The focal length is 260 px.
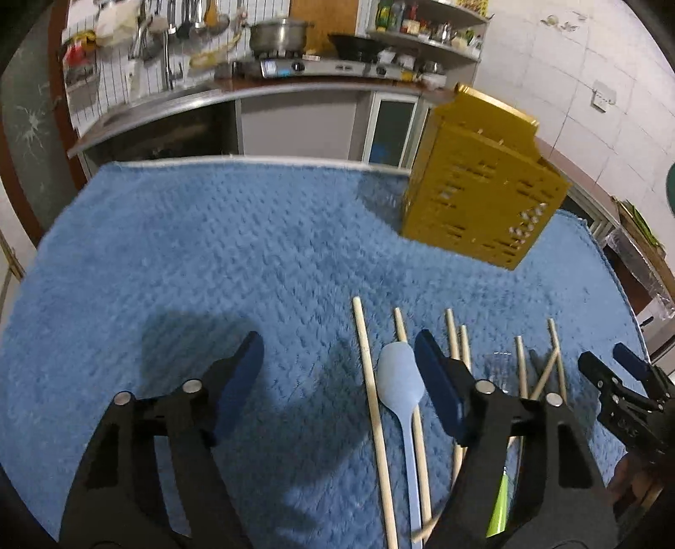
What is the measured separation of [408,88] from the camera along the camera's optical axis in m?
1.021

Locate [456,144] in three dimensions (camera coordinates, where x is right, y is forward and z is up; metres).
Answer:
(0.100, 0.185, 0.105)

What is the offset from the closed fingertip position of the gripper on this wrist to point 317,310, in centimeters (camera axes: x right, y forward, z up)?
(-1.5, 7.2, 0.3)

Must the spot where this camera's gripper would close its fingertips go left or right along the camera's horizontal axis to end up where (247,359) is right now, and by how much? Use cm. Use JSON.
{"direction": "left", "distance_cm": 3.5}

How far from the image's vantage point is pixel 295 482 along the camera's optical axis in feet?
0.392

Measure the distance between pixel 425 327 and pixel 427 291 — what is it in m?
0.040

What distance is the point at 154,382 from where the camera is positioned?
5.61 inches

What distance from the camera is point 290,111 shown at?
89.0 cm

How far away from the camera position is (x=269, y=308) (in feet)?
0.648

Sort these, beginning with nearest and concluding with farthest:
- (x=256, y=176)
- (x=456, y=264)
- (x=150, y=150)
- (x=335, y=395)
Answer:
1. (x=335, y=395)
2. (x=456, y=264)
3. (x=256, y=176)
4. (x=150, y=150)

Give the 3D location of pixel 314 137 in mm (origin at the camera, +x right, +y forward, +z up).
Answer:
(-102, 1055, 586)

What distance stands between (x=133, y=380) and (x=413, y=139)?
1.486m

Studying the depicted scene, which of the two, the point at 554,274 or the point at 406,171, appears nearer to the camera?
the point at 554,274

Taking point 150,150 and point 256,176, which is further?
point 150,150

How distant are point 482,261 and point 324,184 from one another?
0.214 metres

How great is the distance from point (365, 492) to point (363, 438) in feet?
0.129

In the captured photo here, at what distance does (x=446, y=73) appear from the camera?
4.394 ft

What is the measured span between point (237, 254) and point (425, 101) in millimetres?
1305

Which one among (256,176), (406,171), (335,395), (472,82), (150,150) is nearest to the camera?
(335,395)

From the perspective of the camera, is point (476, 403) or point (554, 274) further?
point (554, 274)

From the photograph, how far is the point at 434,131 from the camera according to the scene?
0.193m

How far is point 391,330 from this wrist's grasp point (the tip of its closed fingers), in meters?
0.082

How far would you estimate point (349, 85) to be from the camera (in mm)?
874

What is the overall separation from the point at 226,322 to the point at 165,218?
6.40 inches

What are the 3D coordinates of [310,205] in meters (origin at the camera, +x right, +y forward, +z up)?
(-0.030, 0.287, 0.072)

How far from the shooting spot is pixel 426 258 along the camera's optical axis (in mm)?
259

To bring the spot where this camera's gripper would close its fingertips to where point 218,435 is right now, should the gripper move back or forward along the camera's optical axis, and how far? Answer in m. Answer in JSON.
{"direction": "back", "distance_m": 0.070}
